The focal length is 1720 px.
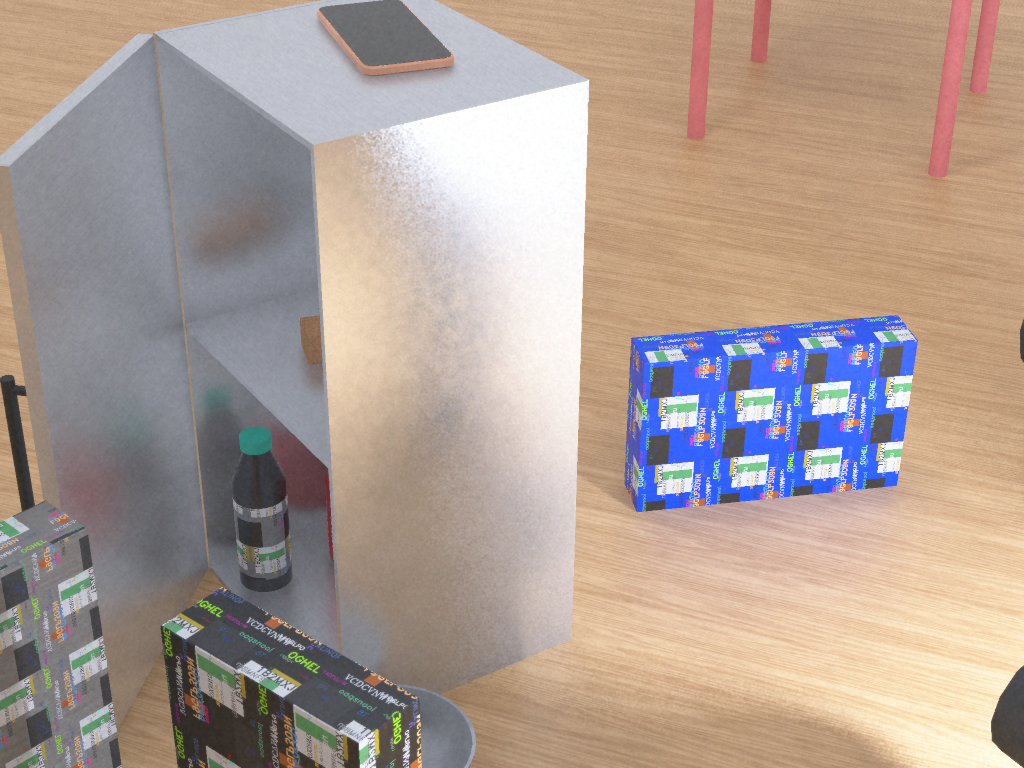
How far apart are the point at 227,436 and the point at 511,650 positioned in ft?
1.131

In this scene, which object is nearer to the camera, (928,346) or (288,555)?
(288,555)

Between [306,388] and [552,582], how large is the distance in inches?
11.72

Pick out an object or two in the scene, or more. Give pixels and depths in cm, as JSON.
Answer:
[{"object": "bottle", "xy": [261, 514], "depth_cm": 164.0}, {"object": "box", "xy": [767, 411], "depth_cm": 178.3}]

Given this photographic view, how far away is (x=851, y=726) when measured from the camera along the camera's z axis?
1533mm

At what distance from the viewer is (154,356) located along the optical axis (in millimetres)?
1518

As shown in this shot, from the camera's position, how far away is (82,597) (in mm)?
1289

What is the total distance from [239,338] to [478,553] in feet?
0.960

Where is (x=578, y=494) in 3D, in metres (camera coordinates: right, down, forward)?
(0.071, 0.119, 1.847)

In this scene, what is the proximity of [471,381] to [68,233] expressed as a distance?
1.125 feet

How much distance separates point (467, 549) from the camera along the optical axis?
1.504 m

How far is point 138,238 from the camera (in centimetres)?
145.4

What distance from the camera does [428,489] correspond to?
1.447 metres

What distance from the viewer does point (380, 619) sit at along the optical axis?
148.2 cm

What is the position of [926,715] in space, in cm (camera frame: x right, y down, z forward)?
(37.3, 29.8, 154.6)

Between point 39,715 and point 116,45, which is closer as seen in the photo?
point 39,715

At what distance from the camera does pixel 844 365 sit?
5.813 feet

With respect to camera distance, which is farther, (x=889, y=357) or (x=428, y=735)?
(x=889, y=357)
